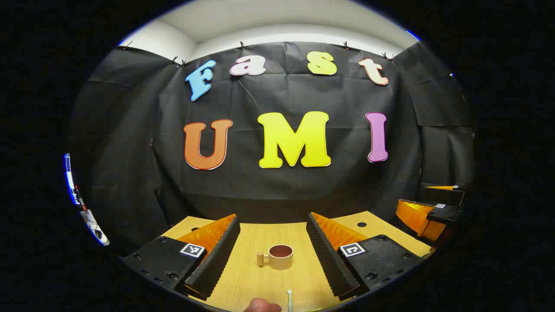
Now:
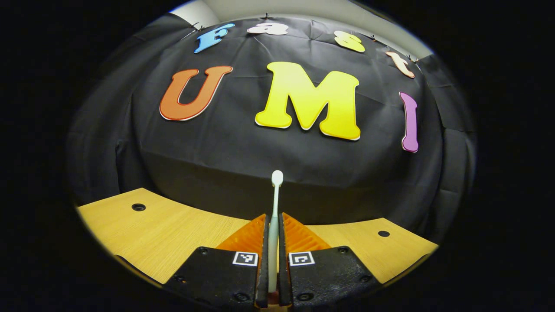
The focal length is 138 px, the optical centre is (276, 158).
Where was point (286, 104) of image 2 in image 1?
[277, 150]
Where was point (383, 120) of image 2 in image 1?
[350, 144]
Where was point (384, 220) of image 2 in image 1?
[366, 213]
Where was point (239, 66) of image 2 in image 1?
[236, 118]
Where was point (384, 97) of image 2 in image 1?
[353, 121]
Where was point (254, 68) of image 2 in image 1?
[248, 120]
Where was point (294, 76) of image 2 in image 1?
[278, 126]
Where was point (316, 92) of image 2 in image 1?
[295, 136]
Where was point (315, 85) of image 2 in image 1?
[294, 130]
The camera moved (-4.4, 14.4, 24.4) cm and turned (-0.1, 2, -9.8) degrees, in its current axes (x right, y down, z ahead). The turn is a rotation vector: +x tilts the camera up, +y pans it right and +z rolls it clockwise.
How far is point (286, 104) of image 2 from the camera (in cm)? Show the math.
Same point in image 1: (277, 150)
Lens distortion: too large to triangulate
Estimated depth ≈ 39.7 cm
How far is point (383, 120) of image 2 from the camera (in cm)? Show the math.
Same point in image 1: (350, 144)
Lens distortion: too large to triangulate
Estimated depth ≈ 39.1 cm
